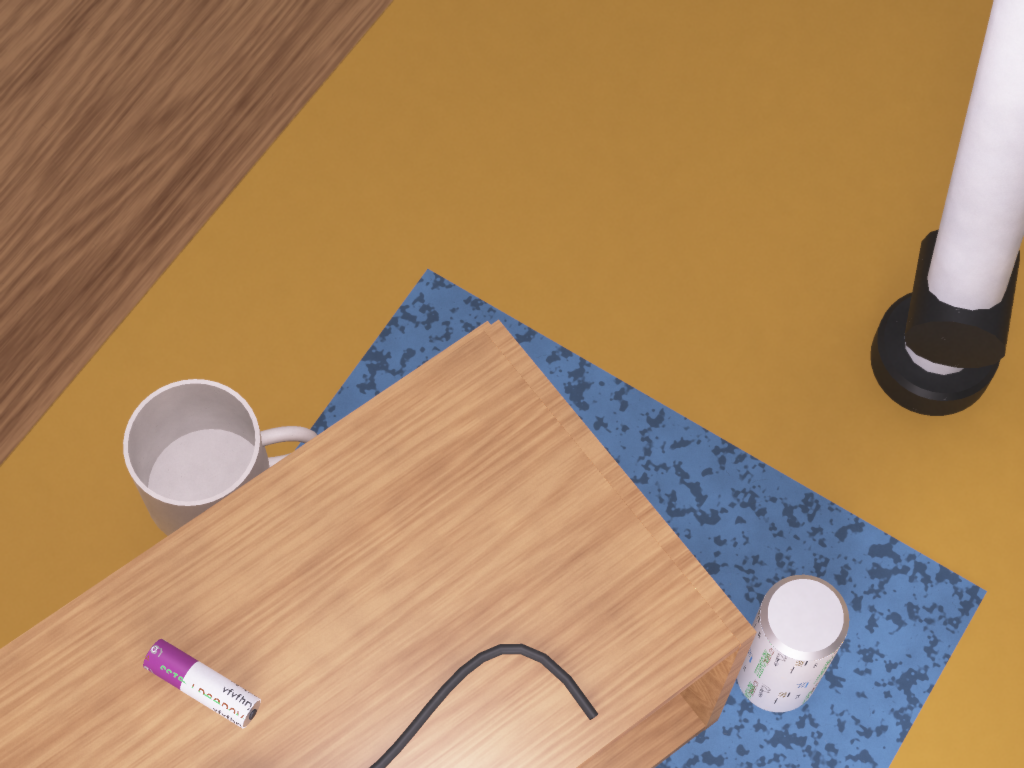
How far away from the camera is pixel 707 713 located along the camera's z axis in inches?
48.03

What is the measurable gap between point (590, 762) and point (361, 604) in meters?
0.24

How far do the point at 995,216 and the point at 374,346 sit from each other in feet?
1.49

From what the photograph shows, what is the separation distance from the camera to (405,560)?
1084 mm

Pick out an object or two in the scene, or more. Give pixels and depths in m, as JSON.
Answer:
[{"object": "can", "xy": [793, 642], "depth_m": 1.139}]

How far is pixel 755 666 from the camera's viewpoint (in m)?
1.20

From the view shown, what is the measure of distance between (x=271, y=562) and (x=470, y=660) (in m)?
0.13

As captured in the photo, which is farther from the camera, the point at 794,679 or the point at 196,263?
the point at 196,263

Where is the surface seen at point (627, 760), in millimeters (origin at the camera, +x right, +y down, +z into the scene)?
(74, 240, 1234)

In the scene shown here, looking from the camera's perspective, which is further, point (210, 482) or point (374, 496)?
point (210, 482)

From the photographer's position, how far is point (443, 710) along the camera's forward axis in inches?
41.33

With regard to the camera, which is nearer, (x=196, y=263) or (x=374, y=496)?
(x=374, y=496)

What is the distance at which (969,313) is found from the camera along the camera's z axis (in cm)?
122.5

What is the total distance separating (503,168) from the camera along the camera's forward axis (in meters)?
1.42

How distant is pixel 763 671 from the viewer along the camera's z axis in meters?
1.19

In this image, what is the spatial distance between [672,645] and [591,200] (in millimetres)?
443

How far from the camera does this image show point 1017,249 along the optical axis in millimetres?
1172

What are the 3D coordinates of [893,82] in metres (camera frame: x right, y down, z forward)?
(0.286, -0.226, 1.451)
